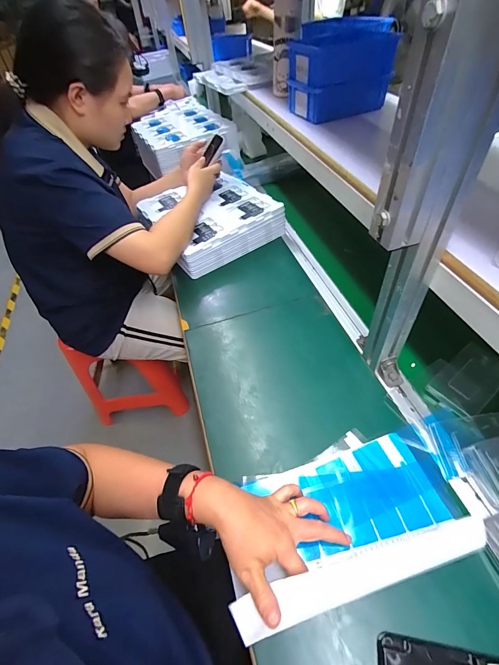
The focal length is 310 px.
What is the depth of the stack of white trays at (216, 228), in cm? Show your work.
Edges: (178, 262), (284, 208)
Physical span ≈ 31.9 cm
Apparent span = √((284 − 178)² + (262 − 208)²) = 119 px
Depth = focal length × physical span ÷ apparent span = 310 × 31.9 ÷ 119 = 83.1 cm
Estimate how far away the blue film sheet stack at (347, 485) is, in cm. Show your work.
Edges: (242, 486), (460, 513)
Physical span ≈ 28.8 cm
Apparent span = √((460 − 242)² + (513 − 486)²) = 220 px
Depth = focal length × physical span ÷ apparent span = 310 × 28.8 ÷ 220 = 40.6 cm
